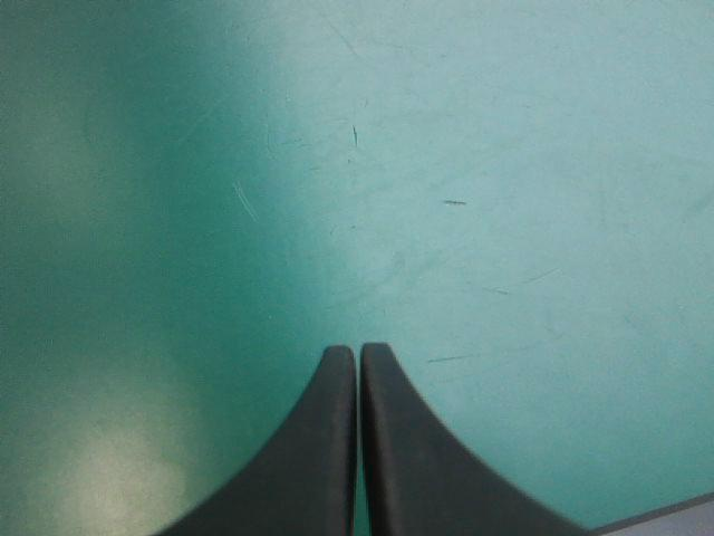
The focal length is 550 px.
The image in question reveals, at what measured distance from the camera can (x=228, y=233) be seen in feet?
0.732

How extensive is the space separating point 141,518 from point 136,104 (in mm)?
163

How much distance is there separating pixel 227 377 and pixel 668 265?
0.579 feet

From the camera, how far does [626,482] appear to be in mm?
198

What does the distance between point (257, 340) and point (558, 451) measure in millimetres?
118

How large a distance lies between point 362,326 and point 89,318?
0.105m

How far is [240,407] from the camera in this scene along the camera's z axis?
0.206 metres

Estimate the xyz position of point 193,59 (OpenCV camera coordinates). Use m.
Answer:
(-0.070, -0.080, 0.244)

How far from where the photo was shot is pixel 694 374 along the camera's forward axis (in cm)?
20.7

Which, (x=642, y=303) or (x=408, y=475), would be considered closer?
(x=408, y=475)

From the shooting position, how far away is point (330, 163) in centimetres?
23.1

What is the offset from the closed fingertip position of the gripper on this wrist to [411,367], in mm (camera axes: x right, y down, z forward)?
(21, 17, 89)

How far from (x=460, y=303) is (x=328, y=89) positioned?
10.7cm

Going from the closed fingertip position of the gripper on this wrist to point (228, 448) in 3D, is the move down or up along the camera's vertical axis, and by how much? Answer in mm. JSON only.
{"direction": "down", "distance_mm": 44}

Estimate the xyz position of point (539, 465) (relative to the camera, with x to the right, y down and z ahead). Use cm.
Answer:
(6.7, 8.1, 19.9)

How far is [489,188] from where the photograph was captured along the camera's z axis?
227 mm

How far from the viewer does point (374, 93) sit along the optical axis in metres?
0.239

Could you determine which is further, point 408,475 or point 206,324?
point 206,324

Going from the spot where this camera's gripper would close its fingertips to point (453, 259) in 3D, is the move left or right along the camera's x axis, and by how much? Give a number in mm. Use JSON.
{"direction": "right", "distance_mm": 39}

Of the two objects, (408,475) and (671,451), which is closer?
(408,475)

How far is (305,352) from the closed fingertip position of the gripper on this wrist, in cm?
9.3

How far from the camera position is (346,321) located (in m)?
0.213

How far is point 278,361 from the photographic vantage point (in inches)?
8.26

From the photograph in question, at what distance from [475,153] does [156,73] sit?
142mm

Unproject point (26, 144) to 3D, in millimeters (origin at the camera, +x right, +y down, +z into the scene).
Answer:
(-137, -40, 234)
